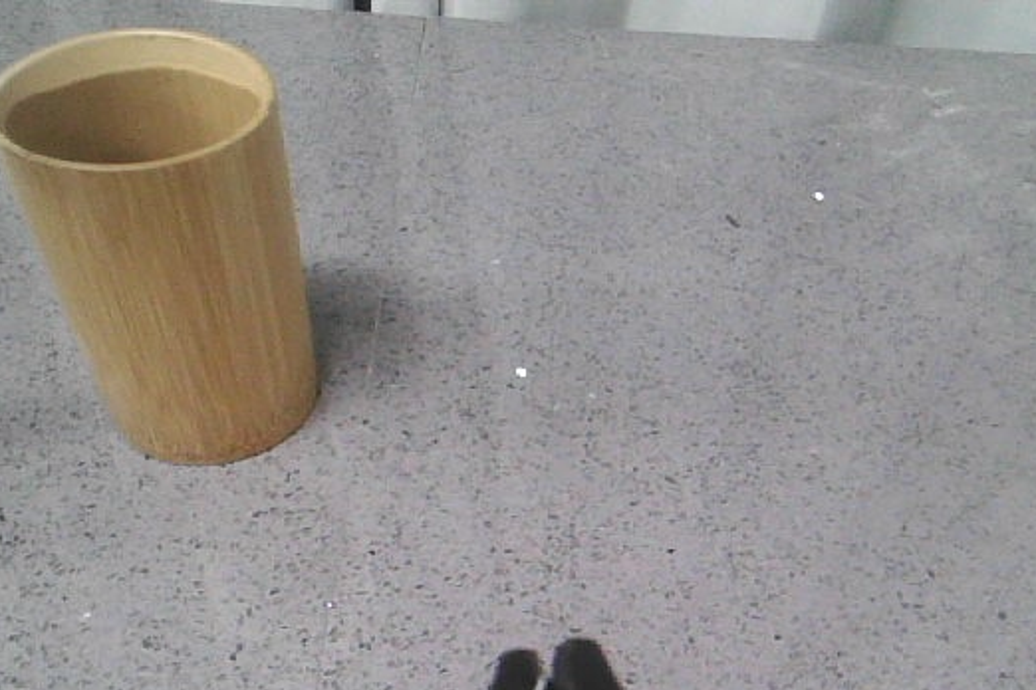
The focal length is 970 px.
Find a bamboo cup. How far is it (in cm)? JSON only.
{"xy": [137, 137], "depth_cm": 33.1}
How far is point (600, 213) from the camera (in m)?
0.485
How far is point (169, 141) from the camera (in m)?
0.335
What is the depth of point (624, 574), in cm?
34.7
